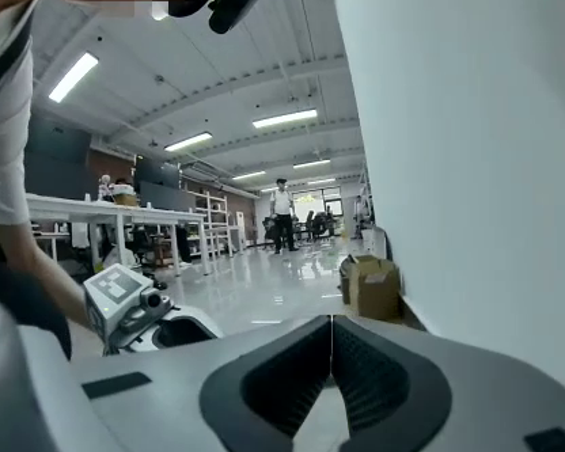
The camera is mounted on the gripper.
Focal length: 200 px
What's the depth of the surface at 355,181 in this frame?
4.80 m or so.
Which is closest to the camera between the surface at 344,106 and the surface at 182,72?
Pretty sure it's the surface at 182,72.
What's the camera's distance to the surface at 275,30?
I'd estimate 2.06 m.
